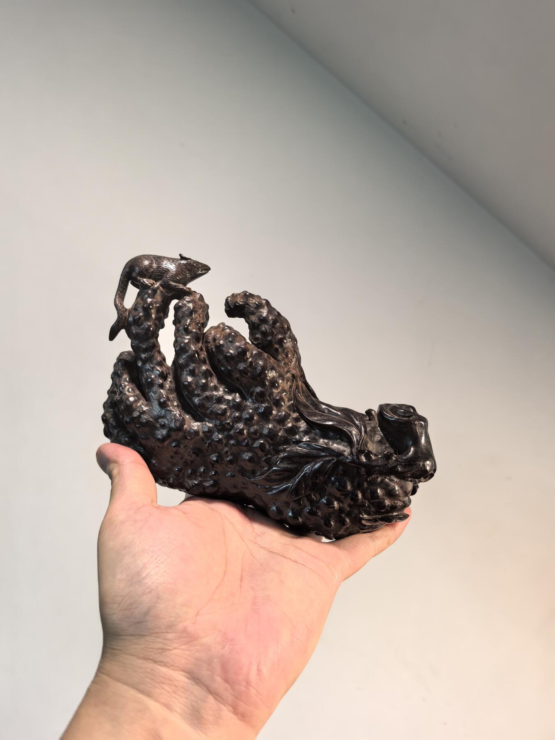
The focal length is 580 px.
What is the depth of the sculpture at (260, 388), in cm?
32.5
